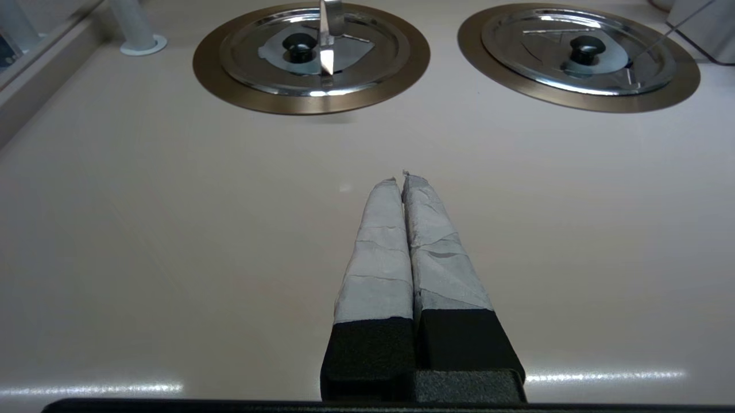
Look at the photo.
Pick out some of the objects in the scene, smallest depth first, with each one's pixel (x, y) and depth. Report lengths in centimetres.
1. white cylindrical post: [136, 28], 47.4 cm
2. round metal lid: [267, 59], 47.5 cm
3. round metal lid: [579, 58], 48.2 cm

